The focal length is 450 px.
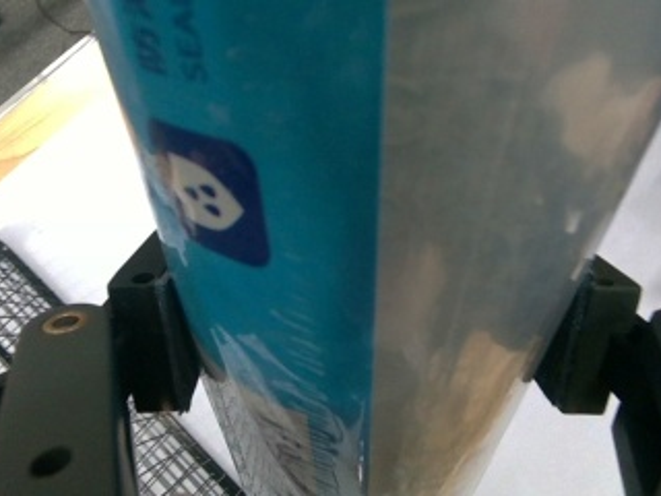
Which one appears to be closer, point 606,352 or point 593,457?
point 606,352

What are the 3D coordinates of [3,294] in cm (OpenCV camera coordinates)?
(-23.0, 3.3, 30.9)

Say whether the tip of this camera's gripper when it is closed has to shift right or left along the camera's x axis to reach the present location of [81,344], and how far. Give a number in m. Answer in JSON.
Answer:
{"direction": "left", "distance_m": 0.046}

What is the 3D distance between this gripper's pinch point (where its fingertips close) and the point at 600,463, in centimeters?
26.1

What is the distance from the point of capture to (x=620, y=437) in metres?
0.07

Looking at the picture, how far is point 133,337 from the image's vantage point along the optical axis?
0.08 metres

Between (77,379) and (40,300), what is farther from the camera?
(40,300)

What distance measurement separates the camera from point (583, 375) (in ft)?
0.27

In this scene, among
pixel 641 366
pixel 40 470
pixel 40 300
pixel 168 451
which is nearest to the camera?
pixel 40 470

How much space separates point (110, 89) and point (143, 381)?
341 millimetres

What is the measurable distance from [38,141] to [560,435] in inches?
17.37

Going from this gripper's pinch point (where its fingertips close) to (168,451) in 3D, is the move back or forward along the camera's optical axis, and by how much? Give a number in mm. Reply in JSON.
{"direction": "forward", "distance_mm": 163}

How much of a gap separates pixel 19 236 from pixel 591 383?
1.189 feet

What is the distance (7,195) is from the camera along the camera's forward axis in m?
0.33

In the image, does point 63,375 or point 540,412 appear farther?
point 540,412

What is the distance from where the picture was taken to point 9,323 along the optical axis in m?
0.30

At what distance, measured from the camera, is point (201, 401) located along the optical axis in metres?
0.29

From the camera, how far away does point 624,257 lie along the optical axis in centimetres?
31.1

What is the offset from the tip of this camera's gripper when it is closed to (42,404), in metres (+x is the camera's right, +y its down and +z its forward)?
(-0.046, 0.018, -0.055)

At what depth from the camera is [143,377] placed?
0.264 ft

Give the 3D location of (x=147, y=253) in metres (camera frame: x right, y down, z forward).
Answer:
(-0.035, 0.001, 0.086)

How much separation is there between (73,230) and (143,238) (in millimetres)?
53

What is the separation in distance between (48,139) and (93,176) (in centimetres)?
5.4

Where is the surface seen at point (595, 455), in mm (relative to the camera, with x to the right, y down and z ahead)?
(163, 128, 276)

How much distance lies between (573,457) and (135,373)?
0.29 m

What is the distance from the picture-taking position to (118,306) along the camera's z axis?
0.08 meters

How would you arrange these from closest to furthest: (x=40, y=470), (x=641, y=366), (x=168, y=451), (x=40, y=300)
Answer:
(x=40, y=470), (x=641, y=366), (x=168, y=451), (x=40, y=300)
